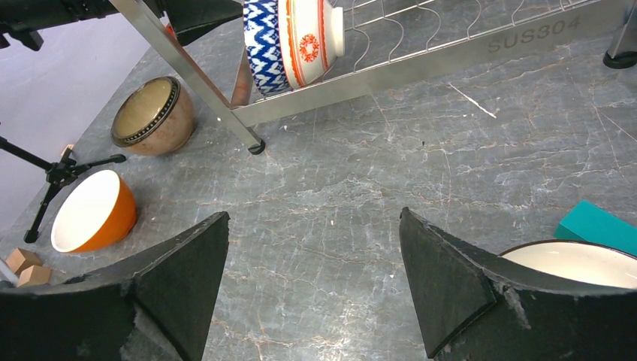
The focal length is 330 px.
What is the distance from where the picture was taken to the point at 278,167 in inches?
15.50

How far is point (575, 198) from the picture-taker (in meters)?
0.248

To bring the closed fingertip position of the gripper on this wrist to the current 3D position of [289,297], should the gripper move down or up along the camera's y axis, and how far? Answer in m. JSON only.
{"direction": "down", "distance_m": 0.092}

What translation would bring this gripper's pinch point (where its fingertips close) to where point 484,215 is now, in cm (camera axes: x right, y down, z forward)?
(14.1, 1.1, 11.9)

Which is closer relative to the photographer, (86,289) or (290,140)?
(86,289)

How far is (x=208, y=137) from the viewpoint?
48.3cm

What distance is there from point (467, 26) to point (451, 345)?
39.2 cm

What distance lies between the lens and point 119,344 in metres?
0.066

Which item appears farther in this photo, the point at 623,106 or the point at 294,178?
the point at 294,178

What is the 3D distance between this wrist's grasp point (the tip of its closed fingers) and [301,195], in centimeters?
20.9

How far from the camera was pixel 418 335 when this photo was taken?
0.246m

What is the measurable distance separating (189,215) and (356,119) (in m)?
0.243

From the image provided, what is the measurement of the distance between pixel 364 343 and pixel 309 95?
23.3cm

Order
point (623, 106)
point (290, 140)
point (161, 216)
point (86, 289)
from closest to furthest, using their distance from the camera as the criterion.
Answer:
point (86, 289), point (623, 106), point (290, 140), point (161, 216)

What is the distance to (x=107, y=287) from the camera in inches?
2.53

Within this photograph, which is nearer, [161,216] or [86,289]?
[86,289]

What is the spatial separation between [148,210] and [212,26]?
268 millimetres

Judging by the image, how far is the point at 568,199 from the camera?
9.81 inches

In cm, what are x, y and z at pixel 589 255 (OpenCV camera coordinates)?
(14.9, 4.0, 17.6)

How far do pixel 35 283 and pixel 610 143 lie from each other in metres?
0.694

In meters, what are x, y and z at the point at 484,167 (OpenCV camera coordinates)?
(0.150, -0.013, 0.289)

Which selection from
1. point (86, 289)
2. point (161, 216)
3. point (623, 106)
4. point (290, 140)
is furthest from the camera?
point (161, 216)

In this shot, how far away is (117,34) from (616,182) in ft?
3.086

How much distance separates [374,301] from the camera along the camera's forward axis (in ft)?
0.891

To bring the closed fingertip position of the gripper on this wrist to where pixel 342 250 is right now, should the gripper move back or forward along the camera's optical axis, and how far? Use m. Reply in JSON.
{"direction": "forward", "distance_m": 0.156}

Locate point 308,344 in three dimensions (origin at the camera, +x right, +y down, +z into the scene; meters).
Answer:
(-0.007, 0.139, 0.277)

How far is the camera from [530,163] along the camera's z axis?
27.4cm
